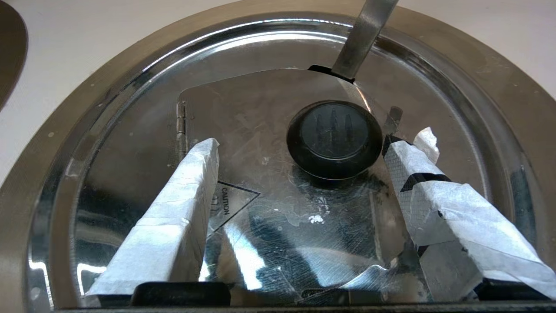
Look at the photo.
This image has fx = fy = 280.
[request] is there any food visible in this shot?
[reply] No, no food in view.
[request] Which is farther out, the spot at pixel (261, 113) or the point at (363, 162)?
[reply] spot at pixel (261, 113)
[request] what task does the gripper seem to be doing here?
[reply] It seems to be reaching for a black knob on a shiny metal object.
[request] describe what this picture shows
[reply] Two gripper fingers wrapped in whitish tape reach over a shiny, scratched metal surface with a round rim, near a black oval knob and a metal strip.
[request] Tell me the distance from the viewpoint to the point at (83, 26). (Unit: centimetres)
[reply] 21.3
